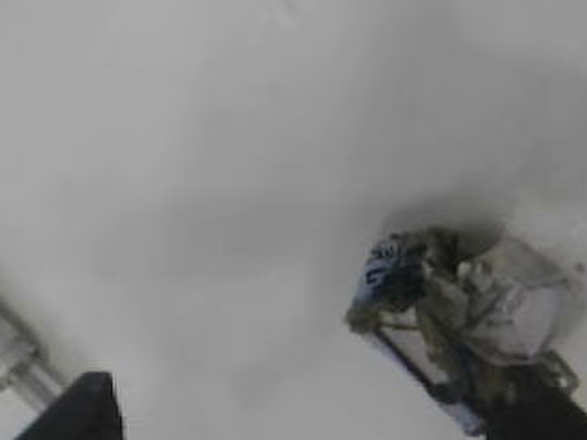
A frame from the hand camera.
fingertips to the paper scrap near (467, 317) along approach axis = 2.2 centimetres
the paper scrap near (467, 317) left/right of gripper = Right
